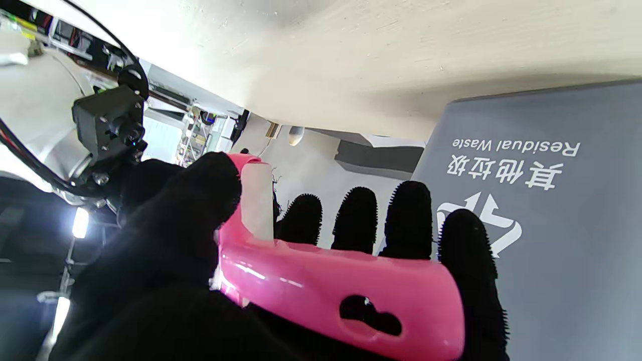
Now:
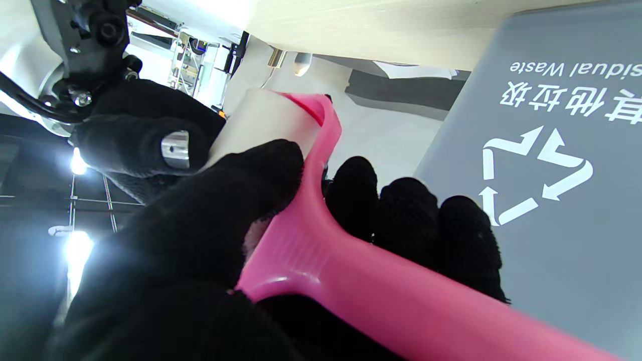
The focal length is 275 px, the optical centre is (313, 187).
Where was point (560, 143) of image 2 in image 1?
[495, 207]
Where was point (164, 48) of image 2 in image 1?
[177, 120]
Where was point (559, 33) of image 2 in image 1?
[486, 117]
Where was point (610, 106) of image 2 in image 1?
[528, 175]
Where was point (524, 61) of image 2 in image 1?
[462, 139]
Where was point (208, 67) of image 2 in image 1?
[215, 136]
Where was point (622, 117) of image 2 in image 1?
[537, 184]
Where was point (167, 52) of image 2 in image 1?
[179, 123]
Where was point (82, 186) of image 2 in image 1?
[80, 249]
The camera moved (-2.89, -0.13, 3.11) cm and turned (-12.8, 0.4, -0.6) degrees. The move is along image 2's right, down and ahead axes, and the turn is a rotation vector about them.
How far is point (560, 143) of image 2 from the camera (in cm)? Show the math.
Same point in image 1: (495, 207)
Lens distortion: small
Corrected for the turn = (495, 207) rotated by (12.8, -0.4, 0.6) degrees = (494, 147)
Parallax in x = 494 − 560 = -66 px
Pixels from centre = 494 − 313 = 181 px
Depth = (focal length × move right − pixels from centre × move ahead) / parallax = (275 × (-2.89) − 181 × 3.11) / (-66) = (-794.75 − 562.91) / (-66) = -1357.66 / (-66) = 20.6 cm
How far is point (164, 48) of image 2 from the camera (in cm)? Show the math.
Same point in image 1: (177, 120)
Lens distortion: small
Corrected for the turn = (177, 120) rotated by (12.8, -0.4, 0.6) degrees = (164, 48)
Parallax in x = 164 − 164 = 0 px, too small to triangulate
Estimated depth ≈ 416.1 cm
